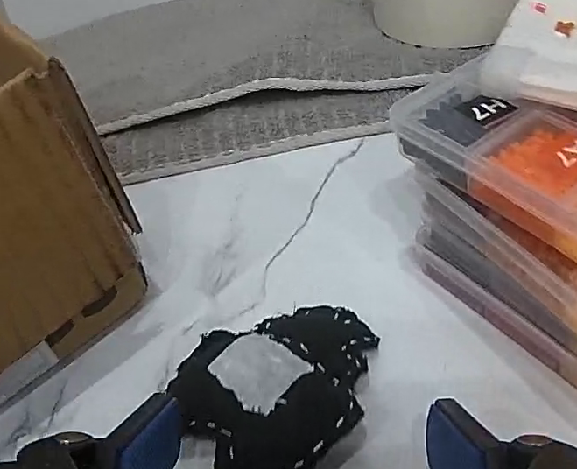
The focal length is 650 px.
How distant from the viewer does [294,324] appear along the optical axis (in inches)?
7.67

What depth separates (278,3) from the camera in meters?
0.372

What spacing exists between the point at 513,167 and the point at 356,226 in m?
0.087

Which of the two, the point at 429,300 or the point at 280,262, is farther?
the point at 280,262

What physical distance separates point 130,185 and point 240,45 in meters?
0.099

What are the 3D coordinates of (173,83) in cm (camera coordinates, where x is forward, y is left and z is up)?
(31.8, 5.8, 7.6)

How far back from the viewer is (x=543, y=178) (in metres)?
0.159

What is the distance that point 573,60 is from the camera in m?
0.175

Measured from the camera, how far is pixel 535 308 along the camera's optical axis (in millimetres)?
175

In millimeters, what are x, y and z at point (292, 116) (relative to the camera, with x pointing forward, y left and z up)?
(292, -2, 53)

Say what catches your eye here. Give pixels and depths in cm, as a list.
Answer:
- black stitched plush (275, 405): 16.9 cm

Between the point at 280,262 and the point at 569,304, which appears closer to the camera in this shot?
the point at 569,304

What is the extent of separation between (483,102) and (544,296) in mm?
60

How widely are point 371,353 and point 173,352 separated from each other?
0.218 ft

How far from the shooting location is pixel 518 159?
165mm

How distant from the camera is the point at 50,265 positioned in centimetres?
18.3

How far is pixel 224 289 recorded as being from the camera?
0.232 metres

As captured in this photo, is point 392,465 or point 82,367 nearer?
point 392,465
